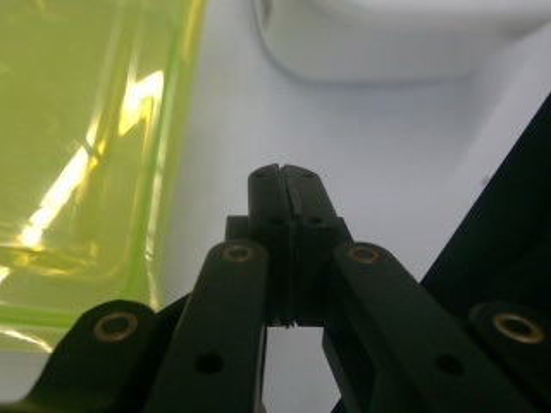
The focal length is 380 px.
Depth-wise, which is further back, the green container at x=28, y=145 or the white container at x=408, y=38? white container
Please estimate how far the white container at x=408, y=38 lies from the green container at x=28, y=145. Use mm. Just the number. 189
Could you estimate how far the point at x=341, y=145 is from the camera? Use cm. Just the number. 18.0
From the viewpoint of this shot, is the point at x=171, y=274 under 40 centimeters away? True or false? True
